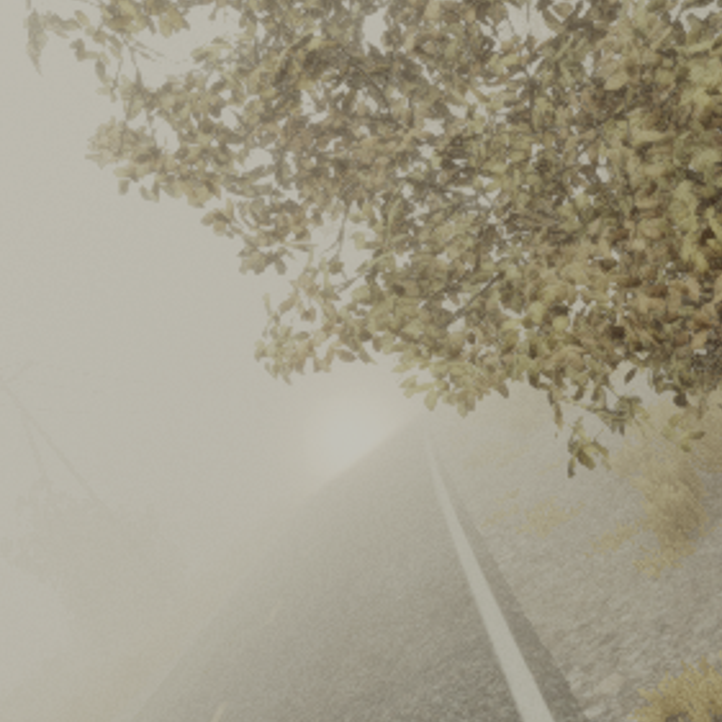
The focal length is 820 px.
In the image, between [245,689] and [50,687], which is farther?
[50,687]

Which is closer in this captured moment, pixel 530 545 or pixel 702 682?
pixel 702 682

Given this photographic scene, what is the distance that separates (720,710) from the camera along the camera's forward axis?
4042mm

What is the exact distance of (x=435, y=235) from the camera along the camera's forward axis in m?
4.25

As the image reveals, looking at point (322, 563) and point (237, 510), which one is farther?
point (237, 510)

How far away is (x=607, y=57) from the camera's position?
12.1ft

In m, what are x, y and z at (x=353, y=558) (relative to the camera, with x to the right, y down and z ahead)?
(-0.15, 3.45, 14.29)

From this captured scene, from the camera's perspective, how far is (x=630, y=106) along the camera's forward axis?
3.70m

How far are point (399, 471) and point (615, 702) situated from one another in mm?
18520

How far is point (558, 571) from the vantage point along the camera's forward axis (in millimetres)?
7539

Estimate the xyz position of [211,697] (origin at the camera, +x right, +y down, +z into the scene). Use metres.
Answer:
(-2.07, 4.66, 11.27)

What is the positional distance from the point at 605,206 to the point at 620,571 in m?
3.67

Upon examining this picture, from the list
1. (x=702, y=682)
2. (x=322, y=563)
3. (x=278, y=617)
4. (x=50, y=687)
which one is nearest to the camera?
(x=702, y=682)

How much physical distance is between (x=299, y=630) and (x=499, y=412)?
10503 mm

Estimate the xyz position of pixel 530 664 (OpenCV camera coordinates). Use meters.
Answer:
(1.17, 2.12, 5.76)

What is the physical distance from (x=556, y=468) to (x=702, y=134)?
26.5 feet

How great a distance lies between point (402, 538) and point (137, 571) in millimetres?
24233

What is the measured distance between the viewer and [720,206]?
4236mm

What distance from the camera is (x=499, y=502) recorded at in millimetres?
11601

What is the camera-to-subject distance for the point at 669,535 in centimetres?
628

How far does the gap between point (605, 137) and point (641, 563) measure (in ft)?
12.4

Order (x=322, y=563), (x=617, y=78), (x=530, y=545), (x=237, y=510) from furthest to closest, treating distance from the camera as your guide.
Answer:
(x=237, y=510)
(x=322, y=563)
(x=530, y=545)
(x=617, y=78)
